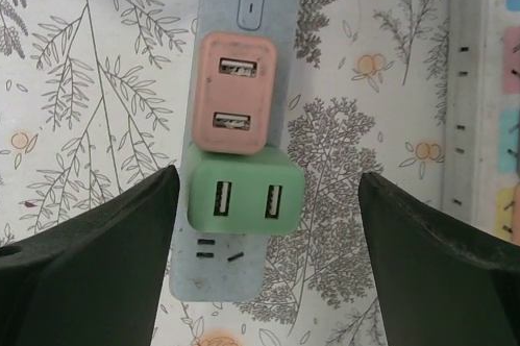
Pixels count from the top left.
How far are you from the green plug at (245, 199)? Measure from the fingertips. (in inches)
The distance from the fingertips to the green plug at (245, 199) is 0.5 in.
